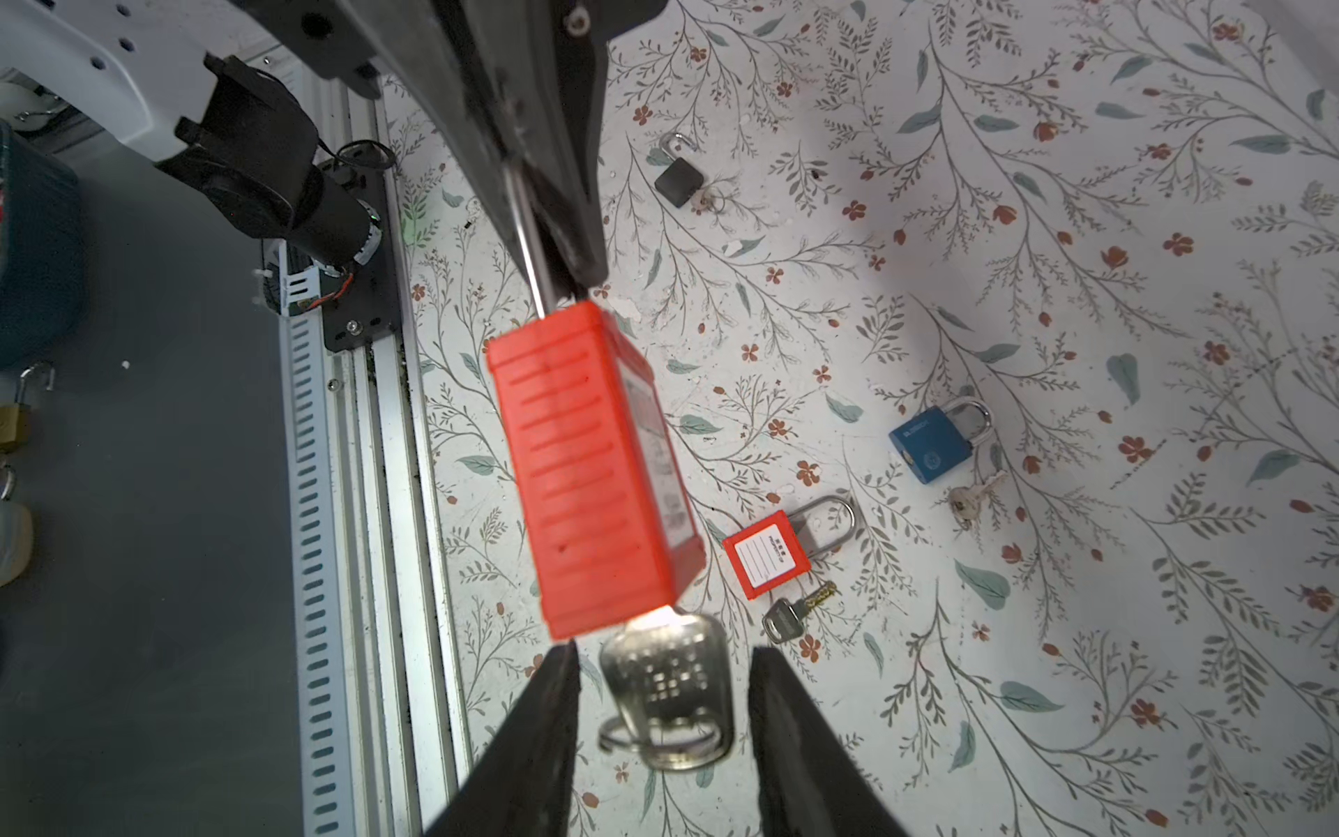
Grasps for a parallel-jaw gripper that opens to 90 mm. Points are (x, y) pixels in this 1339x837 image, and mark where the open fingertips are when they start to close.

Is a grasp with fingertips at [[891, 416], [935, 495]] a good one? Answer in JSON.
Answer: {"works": true}

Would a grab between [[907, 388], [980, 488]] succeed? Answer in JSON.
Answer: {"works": true}

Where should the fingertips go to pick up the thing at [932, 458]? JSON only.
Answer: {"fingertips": [[916, 396], [974, 474]]}

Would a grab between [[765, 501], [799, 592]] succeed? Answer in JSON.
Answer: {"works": true}

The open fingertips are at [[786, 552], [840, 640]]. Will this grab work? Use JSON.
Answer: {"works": false, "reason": "finger_hits_object"}

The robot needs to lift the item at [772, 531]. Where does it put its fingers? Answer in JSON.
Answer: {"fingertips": [[721, 577], [809, 530]]}

